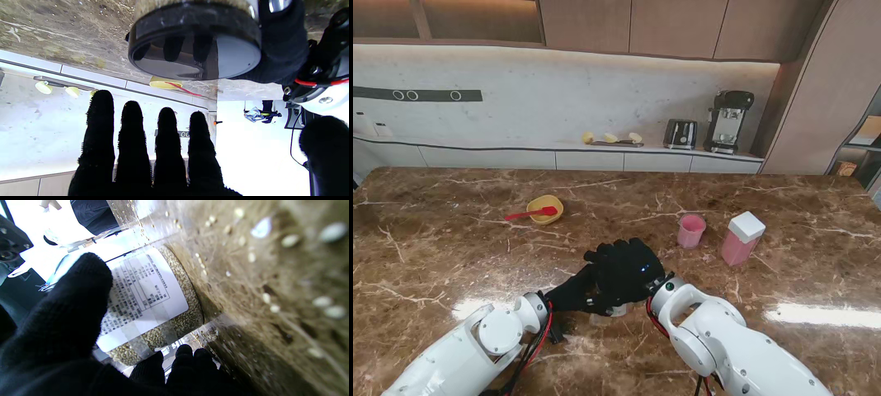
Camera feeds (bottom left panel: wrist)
Tell me the distance from the viewpoint to the surface at x=325, y=285. Answer in m. Reply in plain English. The camera depth at the surface at x=325, y=285 is 0.030 m.
Tell me the distance from the viewpoint to the surface at x=14, y=290. Answer in m. Reply in plain English. The camera depth at the surface at x=14, y=290 is 2.839 m.
Tell me the distance from the viewpoint to the surface at x=261, y=306. Answer in m. Reply in plain English. The camera depth at the surface at x=261, y=306 is 0.051 m.
